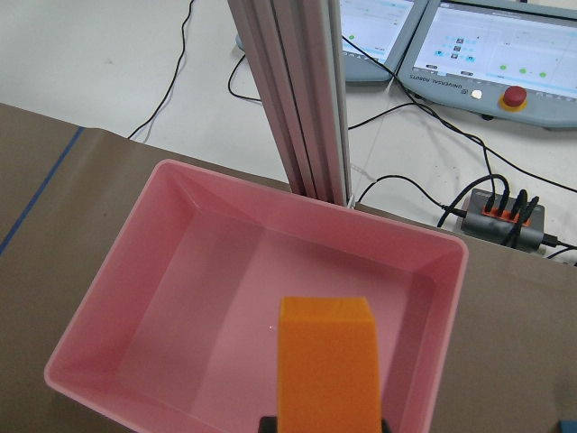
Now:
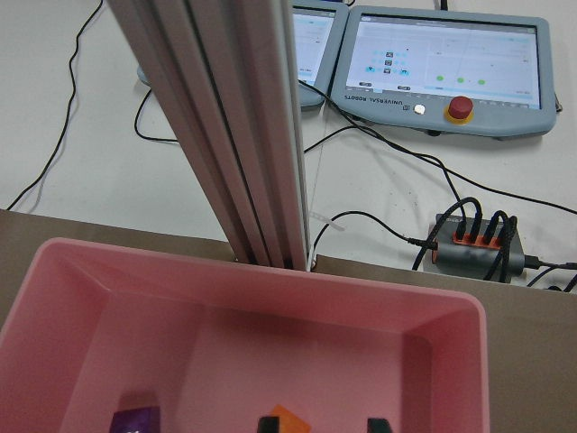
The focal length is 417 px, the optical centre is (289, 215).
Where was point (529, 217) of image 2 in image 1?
[561, 203]
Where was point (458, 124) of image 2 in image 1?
[510, 111]
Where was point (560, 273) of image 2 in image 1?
[575, 254]
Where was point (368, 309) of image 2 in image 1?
[385, 245]
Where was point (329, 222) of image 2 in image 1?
[375, 181]
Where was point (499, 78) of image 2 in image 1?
[561, 72]
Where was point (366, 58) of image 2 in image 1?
[437, 42]
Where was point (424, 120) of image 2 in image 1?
[479, 104]
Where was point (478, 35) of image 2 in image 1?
[550, 29]
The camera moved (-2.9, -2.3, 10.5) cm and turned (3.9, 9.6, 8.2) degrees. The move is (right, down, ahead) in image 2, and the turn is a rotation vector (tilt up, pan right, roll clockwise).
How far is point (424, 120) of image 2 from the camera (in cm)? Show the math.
In image 1: (479, 104)
Lens distortion: small
Without the rotation = (479, 104) rotated by (-3.9, -9.6, -8.2) degrees = (384, 120)
Parallax in x = 384 - 424 = -40 px
Pixels from centre = 384 - 289 = 95 px
Depth = (focal length * move right - pixels from centre * move ahead) / parallax = (417 * (-2.9) - 95 * 10.5) / (-40) = (-1209.3 - 997.5) / (-40) = -2206.8 / (-40) = 55.2 cm
